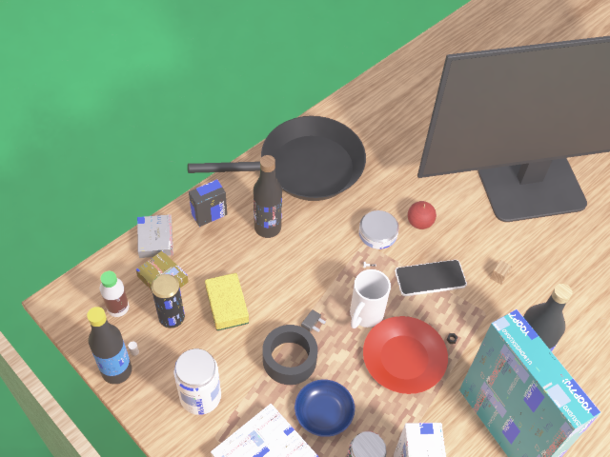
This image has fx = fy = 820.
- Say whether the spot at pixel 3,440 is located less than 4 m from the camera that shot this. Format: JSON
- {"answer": true}
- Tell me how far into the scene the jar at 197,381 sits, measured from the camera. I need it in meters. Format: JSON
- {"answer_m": 1.5}
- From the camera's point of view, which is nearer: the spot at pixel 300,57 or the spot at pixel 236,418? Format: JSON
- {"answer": "spot at pixel 236,418"}
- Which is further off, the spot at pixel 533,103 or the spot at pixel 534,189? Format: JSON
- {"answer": "spot at pixel 534,189"}
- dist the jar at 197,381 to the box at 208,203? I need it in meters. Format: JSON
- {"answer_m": 0.4}
